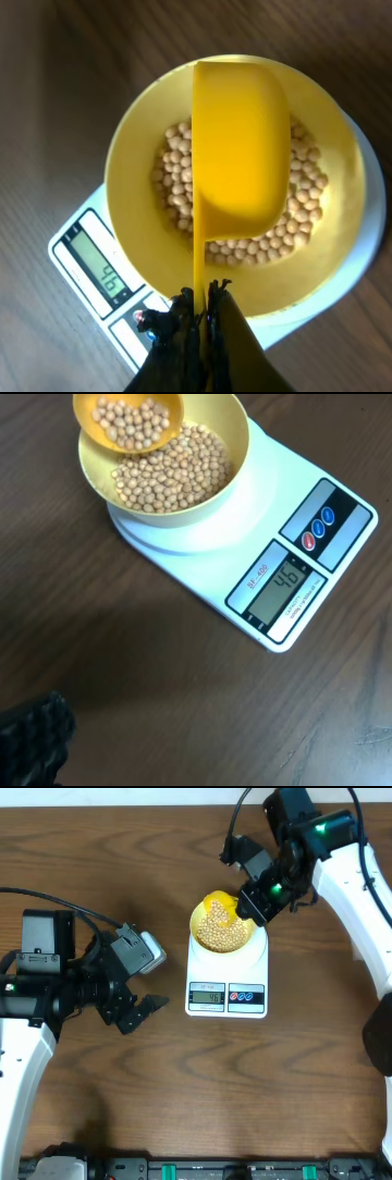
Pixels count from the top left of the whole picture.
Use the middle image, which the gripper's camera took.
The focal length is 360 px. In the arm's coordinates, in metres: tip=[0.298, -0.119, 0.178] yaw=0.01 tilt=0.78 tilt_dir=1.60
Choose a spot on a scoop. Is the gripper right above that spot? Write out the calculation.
Scoop: pixel (130, 421)
Where the gripper would land: (243, 710)
Gap right in the image: about -0.082 m
Gap up in the image: about 0.200 m
Image right, in the arm's axes = (cos(yaw), sin(yaw)) = (cos(0.01), sin(0.01)) = (1.000, 0.010)
Image up, in the arm's axes = (-sin(yaw), cos(yaw)) = (-0.010, 1.000)
Move = gap right * image right + gap up * image up = -0.082 * (1.000, 0.010) + 0.200 * (-0.010, 1.000) = (-0.084, 0.199) m
New position = tip + move = (0.298, -0.119) + (-0.084, 0.199) = (0.214, 0.080) m
Distance to move = sqrt((-0.084)^2 + 0.199^2) = 0.216 m
Lined up (within 0.02 m)? 0.216 >= 0.02, so no
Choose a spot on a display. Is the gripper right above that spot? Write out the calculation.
Display: pixel (281, 588)
Where the gripper would land: (243, 710)
Gap right in the image: about 0.030 m
Gap up in the image: about 0.092 m
Image right, in the arm's axes = (cos(yaw), sin(yaw)) = (cos(0.01), sin(0.01)) = (1.000, 0.010)
Image up, in the arm's axes = (-sin(yaw), cos(yaw)) = (-0.010, 1.000)
Move = gap right * image right + gap up * image up = 0.030 * (1.000, 0.010) + 0.092 * (-0.010, 1.000) = (0.029, 0.092) m
New position = tip + move = (0.298, -0.119) + (0.029, 0.092) = (0.327, -0.027) m
Distance to move = sqrt(0.029^2 + 0.092^2) = 0.096 m
Lined up (within 0.02 m)? 0.096 >= 0.02, so no
